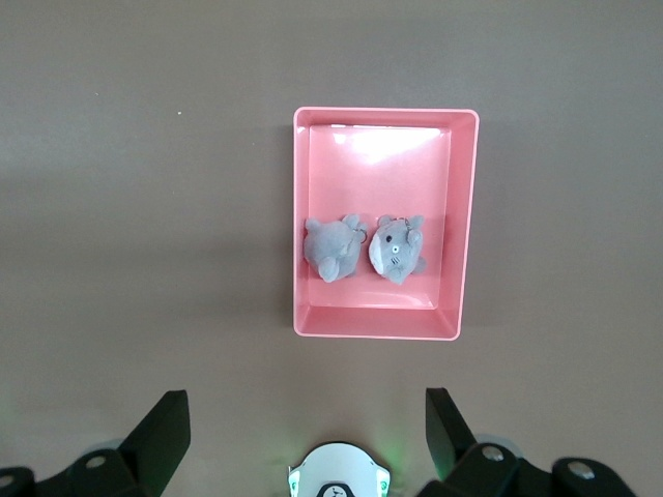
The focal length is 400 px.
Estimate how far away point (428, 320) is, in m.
0.638
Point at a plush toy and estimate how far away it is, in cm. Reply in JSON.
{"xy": [397, 242], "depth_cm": 57.7}
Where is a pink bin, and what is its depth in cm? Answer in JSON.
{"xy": [371, 163], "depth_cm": 62.6}
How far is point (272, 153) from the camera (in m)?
0.629
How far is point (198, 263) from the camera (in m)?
0.674
